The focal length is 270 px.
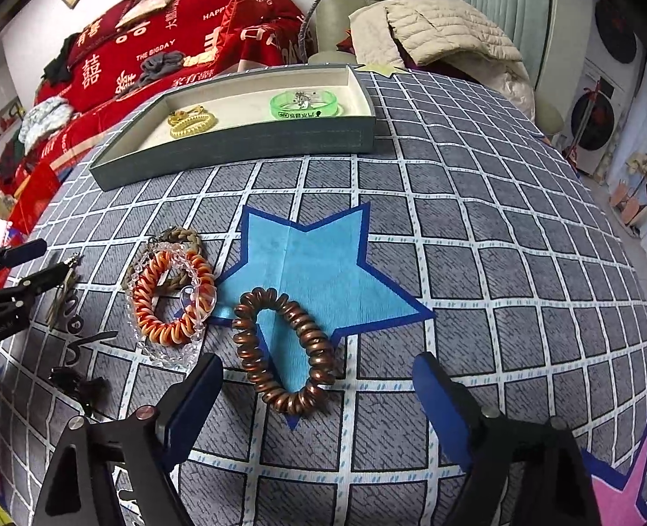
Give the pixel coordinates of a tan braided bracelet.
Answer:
(179,239)

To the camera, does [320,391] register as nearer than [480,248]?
Yes

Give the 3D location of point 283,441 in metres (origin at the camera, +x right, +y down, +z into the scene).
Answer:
(-0.017, 0.076, 0.097)

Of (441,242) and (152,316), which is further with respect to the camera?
(441,242)

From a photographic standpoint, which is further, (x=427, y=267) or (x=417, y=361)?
(x=427, y=267)

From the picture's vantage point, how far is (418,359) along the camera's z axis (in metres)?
0.10

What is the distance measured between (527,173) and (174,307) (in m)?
0.33

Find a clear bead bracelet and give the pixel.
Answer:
(172, 301)

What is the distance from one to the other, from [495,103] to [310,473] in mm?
549

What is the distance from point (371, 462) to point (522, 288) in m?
0.13

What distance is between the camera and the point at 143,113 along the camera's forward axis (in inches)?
10.79

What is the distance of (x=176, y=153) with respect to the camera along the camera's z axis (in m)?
0.20

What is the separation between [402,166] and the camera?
204 millimetres

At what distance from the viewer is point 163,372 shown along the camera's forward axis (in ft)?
0.38

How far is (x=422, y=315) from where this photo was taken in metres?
0.13

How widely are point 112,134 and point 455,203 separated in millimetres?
517

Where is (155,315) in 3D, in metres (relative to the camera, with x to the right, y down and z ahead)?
(-0.097, 0.029, 0.134)

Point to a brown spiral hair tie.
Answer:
(284, 349)

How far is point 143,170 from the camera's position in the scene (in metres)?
0.21

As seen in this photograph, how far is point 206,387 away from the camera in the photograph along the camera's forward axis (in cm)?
8.6
